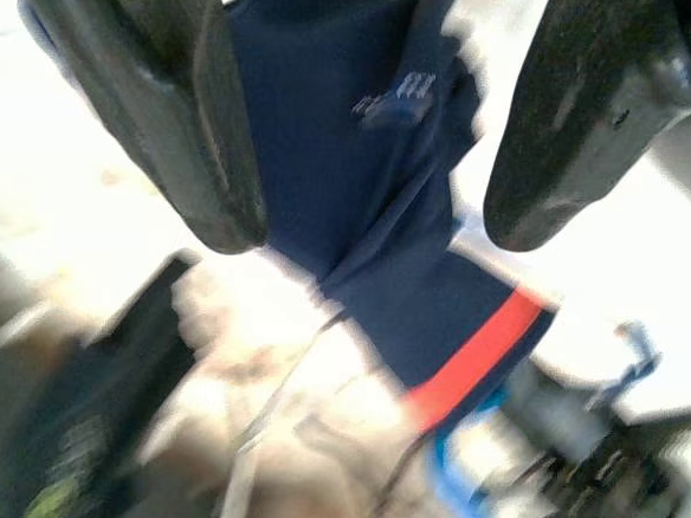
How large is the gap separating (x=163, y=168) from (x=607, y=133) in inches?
2.45

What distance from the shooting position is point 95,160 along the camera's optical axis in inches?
38.65

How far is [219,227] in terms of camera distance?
86 mm

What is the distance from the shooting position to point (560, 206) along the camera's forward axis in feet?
0.259

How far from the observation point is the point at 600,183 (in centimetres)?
7.3

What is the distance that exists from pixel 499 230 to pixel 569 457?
8.76 inches

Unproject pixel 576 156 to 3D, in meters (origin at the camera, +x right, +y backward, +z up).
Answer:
(0.033, -0.068, 0.015)

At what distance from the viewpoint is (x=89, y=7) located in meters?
0.063

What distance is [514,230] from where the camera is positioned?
0.093m

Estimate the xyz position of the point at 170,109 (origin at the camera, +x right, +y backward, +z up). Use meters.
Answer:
(-0.023, -0.062, 0.019)

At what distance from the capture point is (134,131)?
0.211 ft

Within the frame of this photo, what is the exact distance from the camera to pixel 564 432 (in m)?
0.268

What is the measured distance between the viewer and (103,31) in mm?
62

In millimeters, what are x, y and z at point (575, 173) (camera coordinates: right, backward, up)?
(34, -70, 13)
